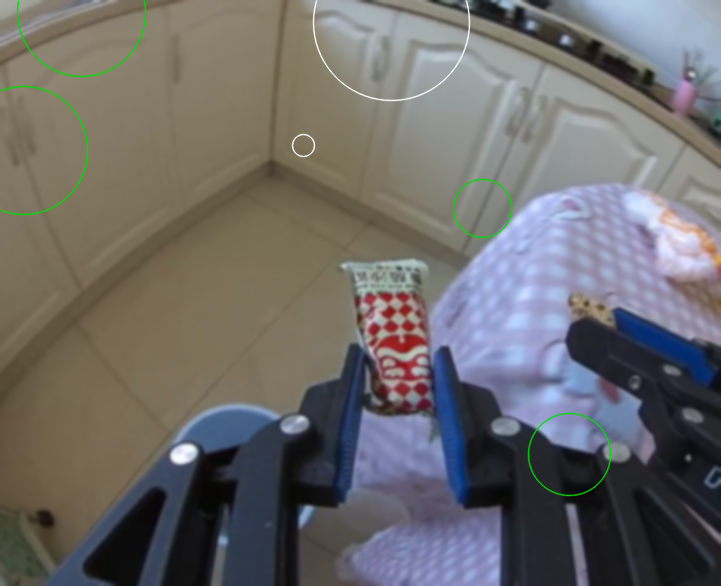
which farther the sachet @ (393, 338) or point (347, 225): point (347, 225)
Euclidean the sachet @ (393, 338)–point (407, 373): 14 mm
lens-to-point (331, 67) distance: 974 mm
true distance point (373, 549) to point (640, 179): 990 mm
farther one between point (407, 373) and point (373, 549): point (373, 549)
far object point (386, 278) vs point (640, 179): point (640, 179)
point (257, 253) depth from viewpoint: 1150 mm
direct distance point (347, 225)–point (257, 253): 339 mm
